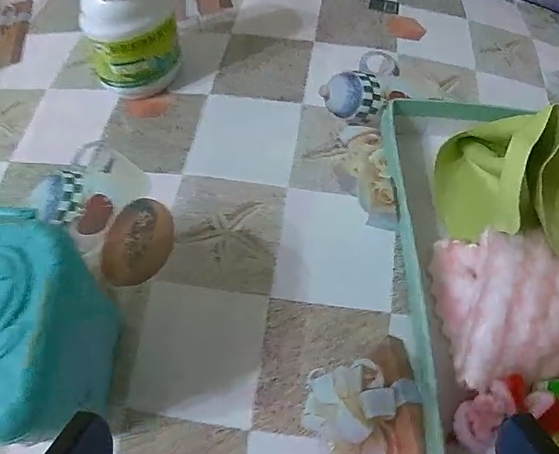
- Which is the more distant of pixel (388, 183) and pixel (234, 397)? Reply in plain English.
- As for pixel (388, 183) and pixel (234, 397), the farther away is pixel (388, 183).
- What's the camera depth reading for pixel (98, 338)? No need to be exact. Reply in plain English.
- The distance between the lens and pixel (98, 338) is 19 cm.
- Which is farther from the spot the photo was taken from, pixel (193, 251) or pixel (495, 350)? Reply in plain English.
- Of pixel (193, 251) and pixel (495, 350), the one sitting further away is pixel (193, 251).
